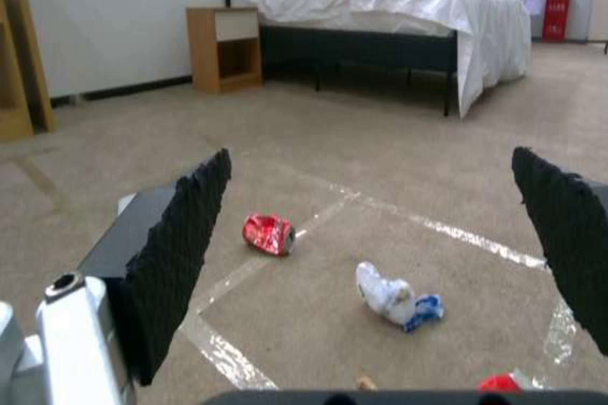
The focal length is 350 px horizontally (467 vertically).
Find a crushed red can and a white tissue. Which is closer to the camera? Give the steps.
Crushed red can: pixel (267, 233), depth ~ 89.9 cm
White tissue: pixel (395, 298), depth ~ 68.0 cm
Comparison: 68.0 < 89.9
Closer: white tissue
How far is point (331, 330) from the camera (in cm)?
68.0
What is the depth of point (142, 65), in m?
2.459
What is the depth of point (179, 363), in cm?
61.9
